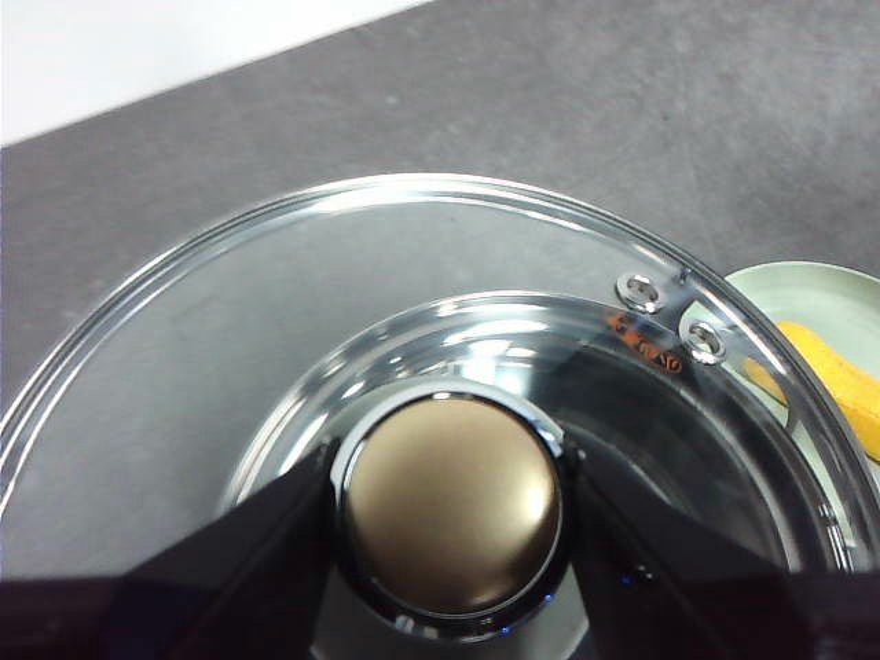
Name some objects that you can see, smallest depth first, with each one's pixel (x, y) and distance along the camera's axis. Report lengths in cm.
1. yellow banana: [855, 392]; 37.8 cm
2. green plate: [840, 304]; 44.9 cm

